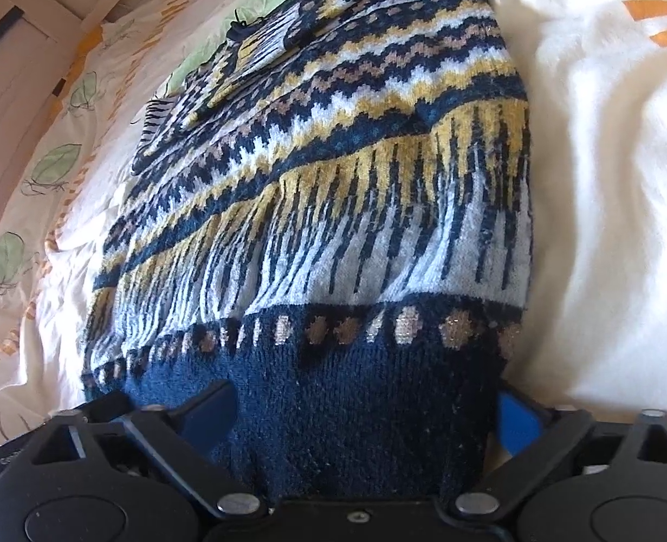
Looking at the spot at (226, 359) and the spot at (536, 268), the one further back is the spot at (226, 359).
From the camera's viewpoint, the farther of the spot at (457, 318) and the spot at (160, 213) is the spot at (160, 213).
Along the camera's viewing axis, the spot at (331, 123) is 218 millimetres out.
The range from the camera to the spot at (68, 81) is 1030 millimetres.
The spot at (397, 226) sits 160 millimetres from the camera.
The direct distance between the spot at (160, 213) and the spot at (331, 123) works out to 178 millimetres.
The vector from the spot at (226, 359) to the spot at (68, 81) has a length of 1375 millimetres.
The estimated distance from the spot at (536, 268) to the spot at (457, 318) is 34 millimetres.
